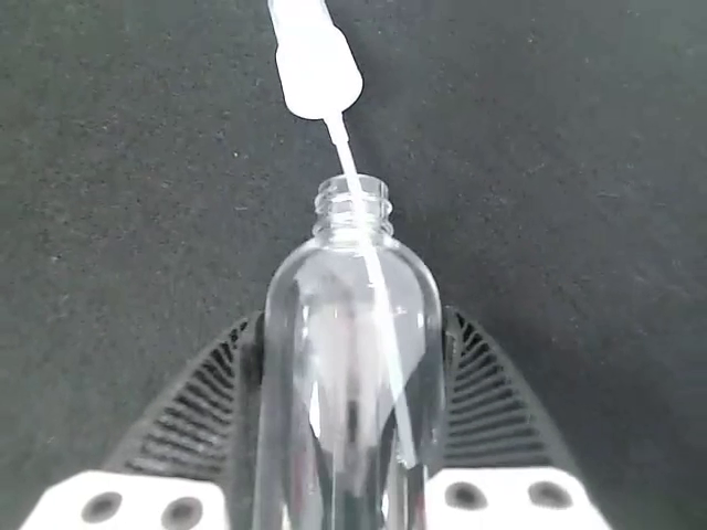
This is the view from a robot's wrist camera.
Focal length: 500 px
how much farther the surface at (515, 75) is than the surface at (525, 367):
27 millimeters
how much farther the surface at (673, 433) is than the surface at (576, 484):
52 millimeters
the surface at (616, 351) camera depth:
137 millimeters
the surface at (681, 265) distance to camera:
143 millimeters
straight-line distance the surface at (681, 265) to the surface at (525, 367):
55 millimeters
depth reading for the surface at (580, 377):
136 millimeters
